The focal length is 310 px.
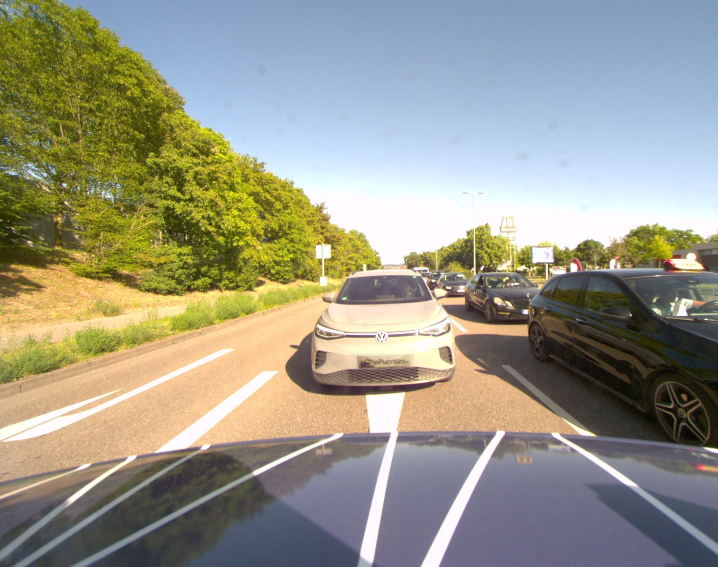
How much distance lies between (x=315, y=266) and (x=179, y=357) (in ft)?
107

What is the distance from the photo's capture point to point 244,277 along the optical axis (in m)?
21.2

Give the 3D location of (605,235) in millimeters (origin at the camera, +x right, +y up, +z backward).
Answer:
(30619, 5882, -35262)

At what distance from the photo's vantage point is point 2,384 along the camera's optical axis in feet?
16.6

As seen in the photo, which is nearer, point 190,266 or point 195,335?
point 195,335

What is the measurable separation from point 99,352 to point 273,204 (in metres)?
27.4

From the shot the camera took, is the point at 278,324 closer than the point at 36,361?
No

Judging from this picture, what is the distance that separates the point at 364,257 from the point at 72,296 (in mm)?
64931

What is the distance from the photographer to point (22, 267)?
43.2ft

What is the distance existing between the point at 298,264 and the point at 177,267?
1699 cm

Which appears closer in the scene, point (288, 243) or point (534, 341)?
point (534, 341)

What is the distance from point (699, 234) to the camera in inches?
2137

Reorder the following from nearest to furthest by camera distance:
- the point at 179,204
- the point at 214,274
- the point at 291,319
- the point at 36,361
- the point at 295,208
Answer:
the point at 36,361 < the point at 291,319 < the point at 179,204 < the point at 214,274 < the point at 295,208

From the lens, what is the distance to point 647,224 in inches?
2222

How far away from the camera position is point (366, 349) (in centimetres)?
358

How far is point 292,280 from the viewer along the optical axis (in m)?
35.4

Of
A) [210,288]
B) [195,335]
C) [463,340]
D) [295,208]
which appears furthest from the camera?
[295,208]

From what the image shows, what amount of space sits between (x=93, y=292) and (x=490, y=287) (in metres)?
15.3

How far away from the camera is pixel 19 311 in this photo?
34.6 ft

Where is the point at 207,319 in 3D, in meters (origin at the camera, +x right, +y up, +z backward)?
(-4.27, -1.03, -9.67)

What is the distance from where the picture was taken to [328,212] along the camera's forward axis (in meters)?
46.2

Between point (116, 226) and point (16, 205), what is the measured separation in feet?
19.9

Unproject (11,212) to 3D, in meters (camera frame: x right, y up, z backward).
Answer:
(-11.18, 2.35, -11.60)
